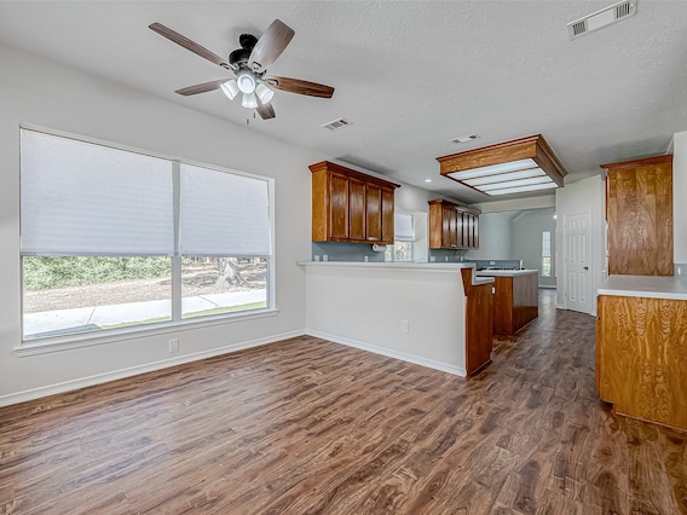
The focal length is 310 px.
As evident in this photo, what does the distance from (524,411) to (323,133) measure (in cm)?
369

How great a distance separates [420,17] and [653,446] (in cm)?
313

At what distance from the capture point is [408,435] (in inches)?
83.6

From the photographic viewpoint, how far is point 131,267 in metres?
3.19

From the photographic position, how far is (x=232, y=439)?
2060 mm

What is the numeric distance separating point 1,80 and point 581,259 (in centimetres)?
876

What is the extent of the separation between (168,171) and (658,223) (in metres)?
6.37

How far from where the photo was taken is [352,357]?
3742 mm

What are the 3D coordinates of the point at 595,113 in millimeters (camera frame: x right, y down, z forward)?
(2735, -1570, 3454)

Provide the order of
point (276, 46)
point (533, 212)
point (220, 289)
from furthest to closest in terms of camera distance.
point (533, 212) → point (220, 289) → point (276, 46)

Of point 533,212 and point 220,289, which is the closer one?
point 220,289

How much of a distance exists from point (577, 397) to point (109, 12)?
15.1 feet

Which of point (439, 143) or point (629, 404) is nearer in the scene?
point (629, 404)

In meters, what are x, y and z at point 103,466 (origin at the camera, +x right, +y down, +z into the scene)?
(-1.38, 1.20, 1.78)

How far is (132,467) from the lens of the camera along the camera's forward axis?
177 centimetres

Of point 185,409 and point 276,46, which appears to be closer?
point 276,46

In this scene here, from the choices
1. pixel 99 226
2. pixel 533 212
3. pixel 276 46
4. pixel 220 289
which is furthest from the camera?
pixel 533 212

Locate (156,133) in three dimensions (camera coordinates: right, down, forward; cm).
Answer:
(-196, -130, 326)

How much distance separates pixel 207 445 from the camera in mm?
1992

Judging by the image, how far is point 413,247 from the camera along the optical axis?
7528 millimetres

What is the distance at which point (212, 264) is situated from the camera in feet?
12.5

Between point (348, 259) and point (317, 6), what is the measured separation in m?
3.80

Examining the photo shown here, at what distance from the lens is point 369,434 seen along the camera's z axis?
213 cm
